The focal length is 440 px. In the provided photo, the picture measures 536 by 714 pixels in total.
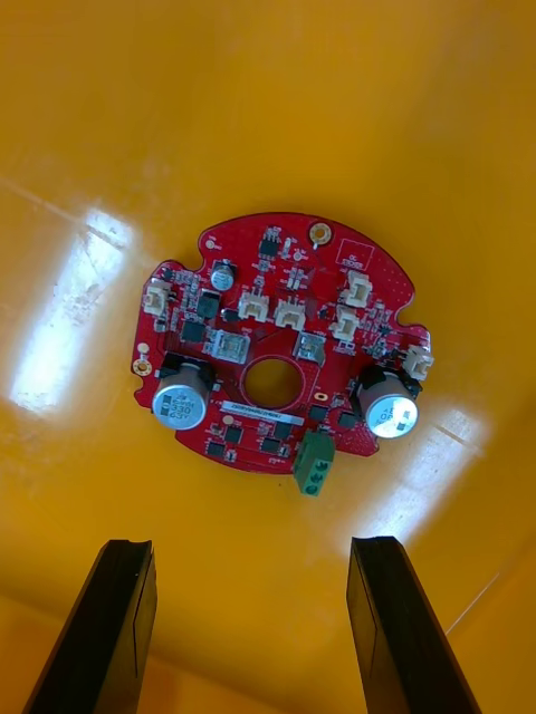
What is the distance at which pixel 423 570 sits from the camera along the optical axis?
178 millimetres

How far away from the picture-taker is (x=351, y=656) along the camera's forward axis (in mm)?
191

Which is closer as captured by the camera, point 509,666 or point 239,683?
point 509,666

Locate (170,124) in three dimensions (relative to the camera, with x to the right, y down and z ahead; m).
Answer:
(-0.026, -0.066, 0.130)

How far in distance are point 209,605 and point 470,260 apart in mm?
167

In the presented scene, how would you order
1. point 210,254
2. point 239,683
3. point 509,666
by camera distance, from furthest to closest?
point 239,683 → point 509,666 → point 210,254

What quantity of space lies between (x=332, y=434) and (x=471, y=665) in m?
0.117

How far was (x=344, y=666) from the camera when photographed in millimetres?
193

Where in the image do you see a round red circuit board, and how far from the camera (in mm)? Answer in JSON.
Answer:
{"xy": [280, 351], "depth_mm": 139}

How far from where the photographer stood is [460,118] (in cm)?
13.1

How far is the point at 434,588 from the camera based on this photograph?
181mm

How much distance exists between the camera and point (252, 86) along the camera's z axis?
0.127m

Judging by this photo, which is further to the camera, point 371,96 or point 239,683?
point 239,683

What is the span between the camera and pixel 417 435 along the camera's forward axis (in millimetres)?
160

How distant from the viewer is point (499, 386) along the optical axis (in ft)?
0.511

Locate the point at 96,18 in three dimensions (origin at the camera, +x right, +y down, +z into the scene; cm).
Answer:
(-4.5, -9.2, 12.1)

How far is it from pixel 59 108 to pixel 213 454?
0.120 metres

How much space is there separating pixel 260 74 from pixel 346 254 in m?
0.058
